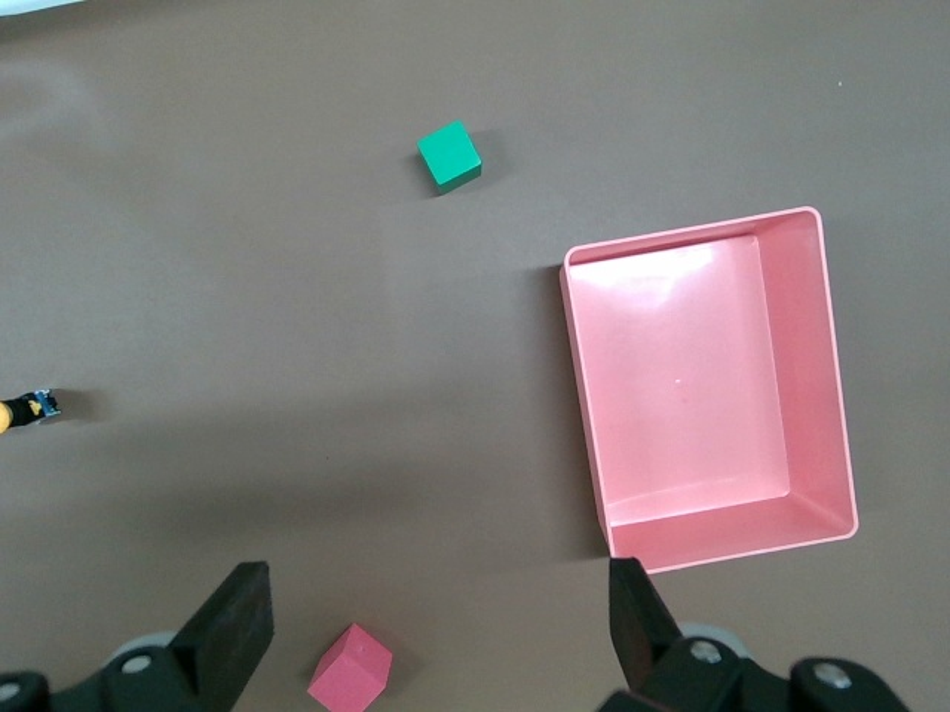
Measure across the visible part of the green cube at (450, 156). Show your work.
True span ≈ 4.8 cm
Opposite edges: (430, 167), (474, 145)
Span in the image = √((474 - 430)² + (167 - 145)²) = 49 px
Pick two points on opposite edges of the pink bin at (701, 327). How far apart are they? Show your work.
True span ≈ 24.8 cm
Opposite edges: (582, 413), (838, 372)
Span in the image = √((838 - 582)² + (413 - 372)²) = 259 px
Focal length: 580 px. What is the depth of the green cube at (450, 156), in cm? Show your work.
Depth = focal length × true span / span in the image = 580 × 4.8 / 49 = 56.8 cm
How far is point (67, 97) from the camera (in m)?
0.603
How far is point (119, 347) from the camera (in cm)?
62.9
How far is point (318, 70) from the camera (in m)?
0.601
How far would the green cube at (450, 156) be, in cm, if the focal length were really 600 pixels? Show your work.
Depth = focal length × true span / span in the image = 600 × 4.8 / 49 = 58.8 cm
